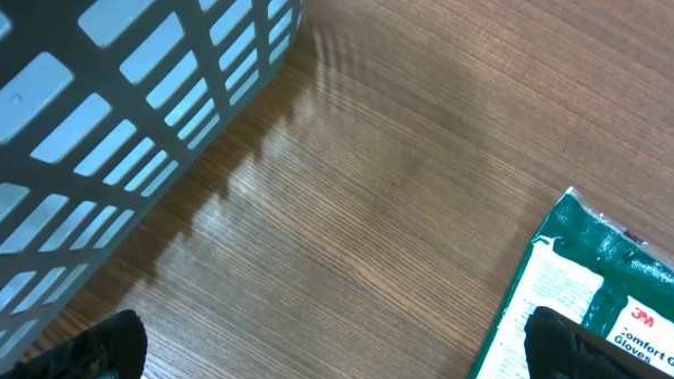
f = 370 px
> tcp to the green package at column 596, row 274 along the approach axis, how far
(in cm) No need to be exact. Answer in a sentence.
Along the tool axis, the green package at column 596, row 274 sits beyond the tool tip by 14 centimeters.
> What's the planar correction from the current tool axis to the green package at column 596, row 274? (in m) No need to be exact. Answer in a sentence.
Aligning the claw with the green package at column 596, row 274 in the gripper's frame takes 0.18 meters right and 0.09 meters down.
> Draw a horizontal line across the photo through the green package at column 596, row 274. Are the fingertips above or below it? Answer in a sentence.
In the photo, the fingertips are below the green package at column 596, row 274.
